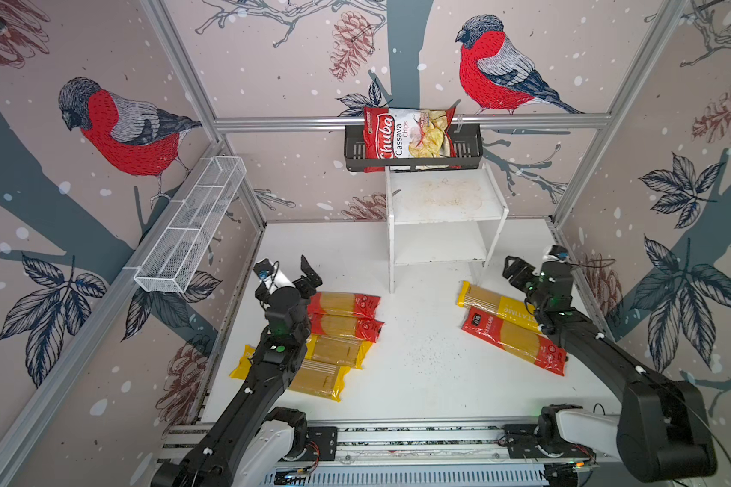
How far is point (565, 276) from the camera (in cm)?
64.6
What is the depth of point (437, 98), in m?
0.93
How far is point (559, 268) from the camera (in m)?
0.67
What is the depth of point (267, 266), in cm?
64.0
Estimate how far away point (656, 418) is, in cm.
41.6
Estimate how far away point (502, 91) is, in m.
0.91
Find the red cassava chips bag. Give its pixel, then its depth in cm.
(389, 132), 88.1 cm
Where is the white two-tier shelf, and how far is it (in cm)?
(453, 217), 78.2 cm
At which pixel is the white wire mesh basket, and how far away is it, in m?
(196, 217), 0.817 m
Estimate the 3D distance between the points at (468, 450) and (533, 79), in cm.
99.6
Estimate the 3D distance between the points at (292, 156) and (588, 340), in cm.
98.5
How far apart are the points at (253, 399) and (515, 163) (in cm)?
104.1
